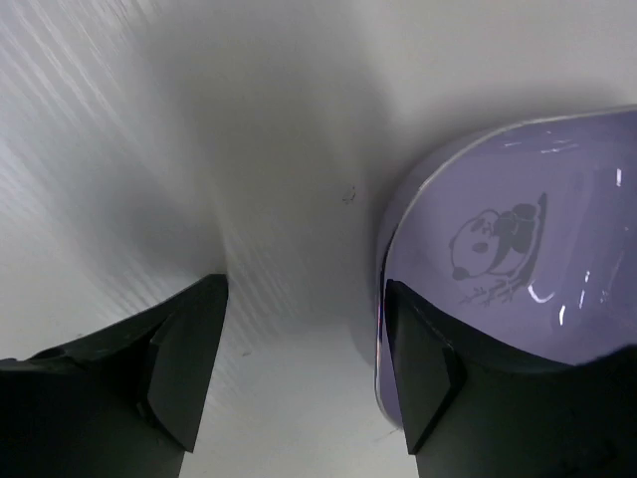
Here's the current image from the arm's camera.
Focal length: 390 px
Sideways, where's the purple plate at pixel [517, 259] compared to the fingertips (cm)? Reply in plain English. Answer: Close to 10 cm to the right.
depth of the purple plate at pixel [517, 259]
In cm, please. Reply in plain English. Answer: I'd estimate 18 cm.
